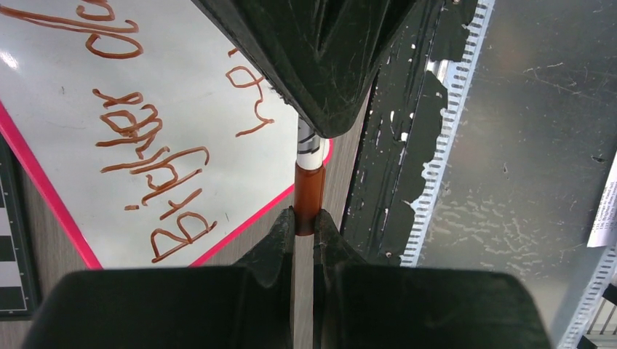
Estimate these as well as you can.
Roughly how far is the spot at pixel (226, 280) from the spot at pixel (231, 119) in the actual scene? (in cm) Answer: ~24.9 cm
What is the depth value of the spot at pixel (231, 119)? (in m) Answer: ~0.268 m
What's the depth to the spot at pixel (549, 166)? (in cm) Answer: ~47.2 cm
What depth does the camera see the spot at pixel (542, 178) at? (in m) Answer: ~0.475 m
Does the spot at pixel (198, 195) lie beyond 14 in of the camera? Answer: No
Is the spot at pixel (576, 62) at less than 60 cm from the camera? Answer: Yes
